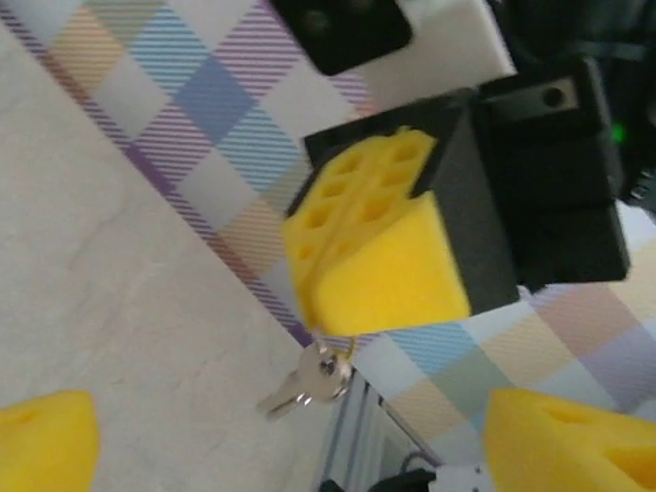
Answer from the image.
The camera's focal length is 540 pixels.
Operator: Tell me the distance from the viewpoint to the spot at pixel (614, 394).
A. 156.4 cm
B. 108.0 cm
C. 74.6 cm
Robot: C. 74.6 cm
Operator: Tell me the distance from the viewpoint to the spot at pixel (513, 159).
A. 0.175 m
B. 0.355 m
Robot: A. 0.175 m
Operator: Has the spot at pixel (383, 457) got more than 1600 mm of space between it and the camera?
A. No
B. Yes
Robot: A. No
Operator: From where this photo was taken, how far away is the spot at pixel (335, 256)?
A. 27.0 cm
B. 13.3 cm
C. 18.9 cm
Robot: B. 13.3 cm
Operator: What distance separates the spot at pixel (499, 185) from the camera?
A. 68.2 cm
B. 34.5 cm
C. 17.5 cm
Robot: C. 17.5 cm
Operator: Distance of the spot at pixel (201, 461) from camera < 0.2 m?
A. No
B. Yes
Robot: A. No
